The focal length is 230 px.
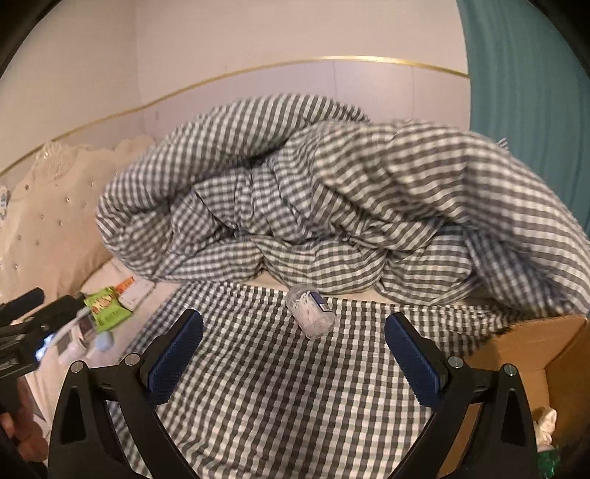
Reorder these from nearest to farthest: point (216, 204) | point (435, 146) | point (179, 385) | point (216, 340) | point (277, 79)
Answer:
point (435, 146) → point (179, 385) → point (216, 340) → point (216, 204) → point (277, 79)

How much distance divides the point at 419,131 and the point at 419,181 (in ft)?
0.240

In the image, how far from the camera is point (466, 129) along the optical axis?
2.766ft

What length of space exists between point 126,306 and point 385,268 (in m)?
0.600

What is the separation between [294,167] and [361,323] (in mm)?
306

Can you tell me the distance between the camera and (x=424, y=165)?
26.4 cm

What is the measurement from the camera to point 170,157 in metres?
0.352

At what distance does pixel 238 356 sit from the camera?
0.347 metres

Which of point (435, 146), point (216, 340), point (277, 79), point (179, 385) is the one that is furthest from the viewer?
point (277, 79)

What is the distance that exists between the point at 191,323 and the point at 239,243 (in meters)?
0.386

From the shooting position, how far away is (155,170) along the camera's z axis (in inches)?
13.86

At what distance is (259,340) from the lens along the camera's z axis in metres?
0.371

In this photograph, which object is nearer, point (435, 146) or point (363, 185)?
point (435, 146)

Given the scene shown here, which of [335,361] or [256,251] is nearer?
[335,361]

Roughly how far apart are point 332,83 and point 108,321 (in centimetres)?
128.2

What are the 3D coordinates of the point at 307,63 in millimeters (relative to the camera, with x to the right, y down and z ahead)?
(64, -889, 901)

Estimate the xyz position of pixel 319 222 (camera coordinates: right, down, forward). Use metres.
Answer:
(0.039, -0.027, 0.368)

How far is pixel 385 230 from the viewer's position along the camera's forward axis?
343mm

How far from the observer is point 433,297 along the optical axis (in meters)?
0.350

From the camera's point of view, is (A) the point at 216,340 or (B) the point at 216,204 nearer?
(A) the point at 216,340

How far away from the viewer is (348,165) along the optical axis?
0.319 meters

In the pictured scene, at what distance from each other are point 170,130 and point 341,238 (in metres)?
1.474

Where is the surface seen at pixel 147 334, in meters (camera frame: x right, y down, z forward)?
(-0.304, 0.193, 0.368)
